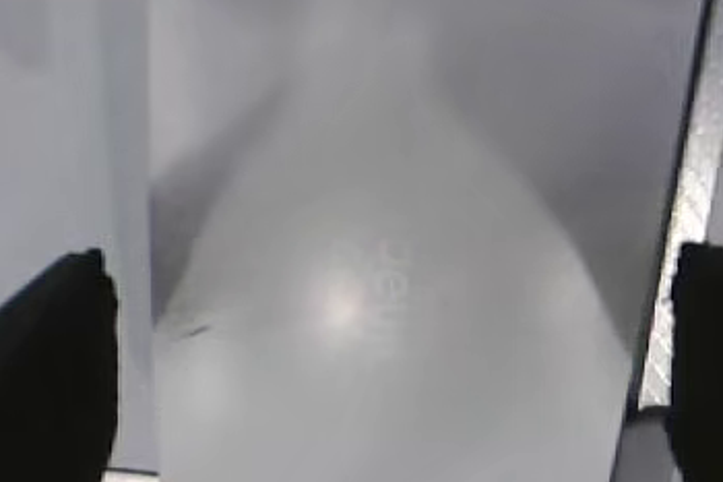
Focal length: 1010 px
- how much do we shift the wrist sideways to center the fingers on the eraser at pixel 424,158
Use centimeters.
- Right by 0.5 centimetres
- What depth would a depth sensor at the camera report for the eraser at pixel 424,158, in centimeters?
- 12.1 centimetres
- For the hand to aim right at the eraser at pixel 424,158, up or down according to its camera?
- Up
